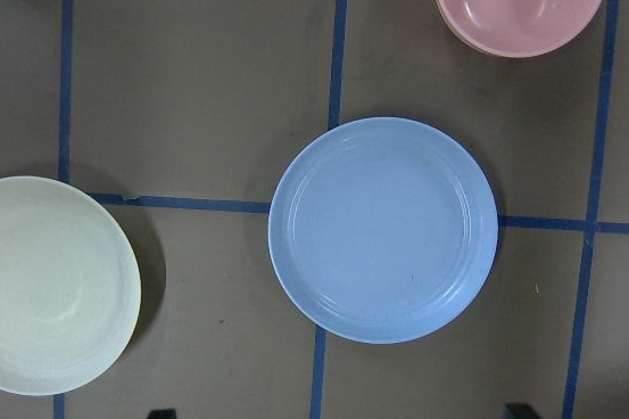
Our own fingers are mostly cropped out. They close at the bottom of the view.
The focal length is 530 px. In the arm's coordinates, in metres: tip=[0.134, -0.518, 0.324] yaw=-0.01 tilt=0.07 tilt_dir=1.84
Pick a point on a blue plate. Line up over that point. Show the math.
Blue plate: at (382, 230)
Spot straight below the gripper: (318, 276)
Gap right in the image ≈ 0.059 m
Gap up in the image ≈ 0.041 m
Image right, in the arm's axes = (cos(yaw), sin(yaw)) = (cos(-0.01), sin(-0.01)) = (1.000, -0.010)
Image up, in the arm's axes = (-sin(yaw), cos(yaw)) = (0.010, 1.000)
Move = gap right × image right + gap up × image up = 0.059 × (1.000, -0.010) + 0.041 × (0.010, 1.000) = (0.059, 0.040) m
New position = tip + move = (0.134, -0.518) + (0.059, 0.040) = (0.193, -0.478) m
Length of the move = √(0.059² + 0.040²) = 0.071 m
Already lined up (within 0.02 m)? 0.071 ≥ 0.02, so no
